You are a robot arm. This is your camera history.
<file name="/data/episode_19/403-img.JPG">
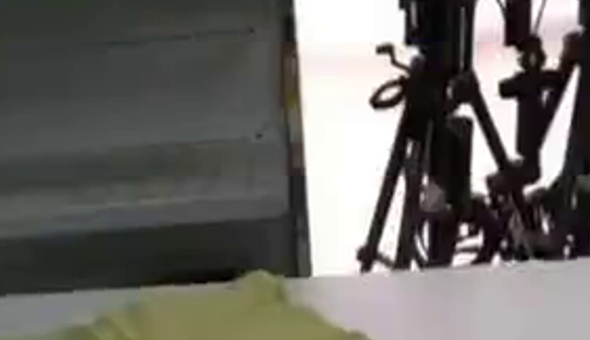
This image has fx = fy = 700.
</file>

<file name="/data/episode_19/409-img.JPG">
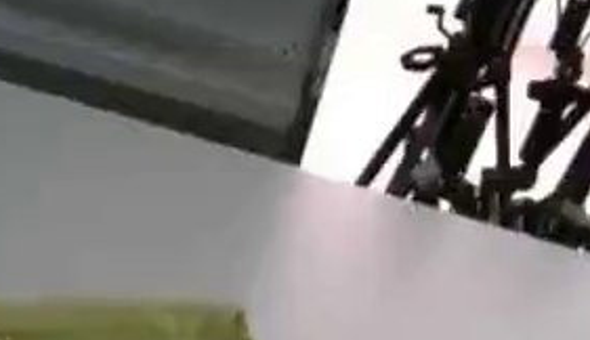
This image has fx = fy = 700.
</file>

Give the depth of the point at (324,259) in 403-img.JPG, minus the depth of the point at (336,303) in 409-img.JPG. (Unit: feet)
3.6 feet
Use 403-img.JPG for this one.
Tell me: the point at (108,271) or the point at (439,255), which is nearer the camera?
The point at (439,255)
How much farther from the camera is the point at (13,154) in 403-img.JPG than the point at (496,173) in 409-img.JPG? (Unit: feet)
0.7 feet
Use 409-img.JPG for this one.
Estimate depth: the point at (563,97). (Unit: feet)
3.8 feet
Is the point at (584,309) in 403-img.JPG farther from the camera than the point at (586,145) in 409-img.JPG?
No
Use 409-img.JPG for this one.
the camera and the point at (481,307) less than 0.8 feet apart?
No
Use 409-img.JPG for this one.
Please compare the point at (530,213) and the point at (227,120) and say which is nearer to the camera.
The point at (530,213)
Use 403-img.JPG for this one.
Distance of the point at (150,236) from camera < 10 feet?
Yes
